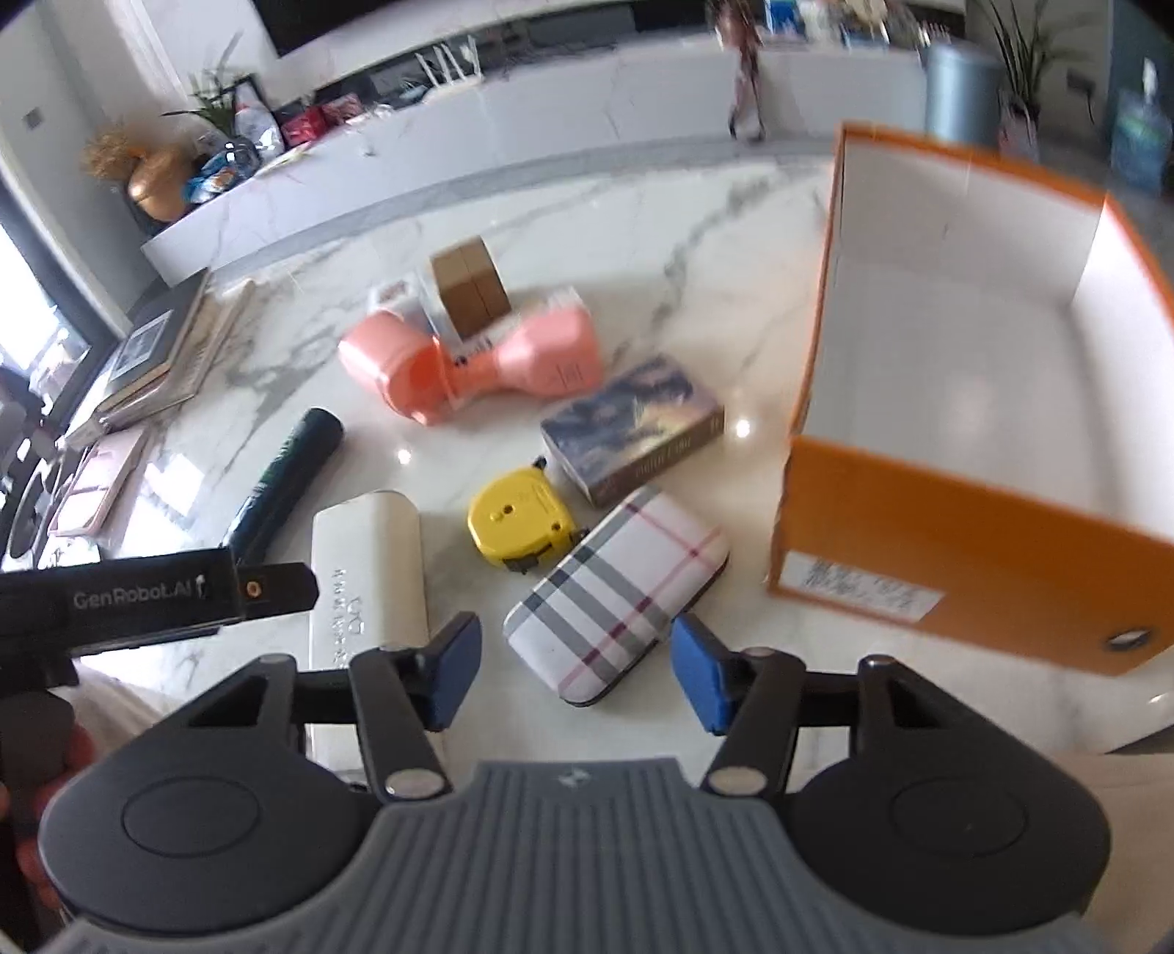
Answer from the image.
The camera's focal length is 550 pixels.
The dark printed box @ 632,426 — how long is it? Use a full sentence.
Lengthwise, the dark printed box @ 632,426 comes in at around 3.6 inches.
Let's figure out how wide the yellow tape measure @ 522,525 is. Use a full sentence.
Edge to edge, the yellow tape measure @ 522,525 spans 2.0 inches.
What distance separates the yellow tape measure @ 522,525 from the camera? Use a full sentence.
In camera coordinates, the yellow tape measure @ 522,525 has a depth of 10.7 inches.
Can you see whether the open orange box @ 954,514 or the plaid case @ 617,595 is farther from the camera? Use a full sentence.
Of the open orange box @ 954,514 and the plaid case @ 617,595, the more remote from the camera is the plaid case.
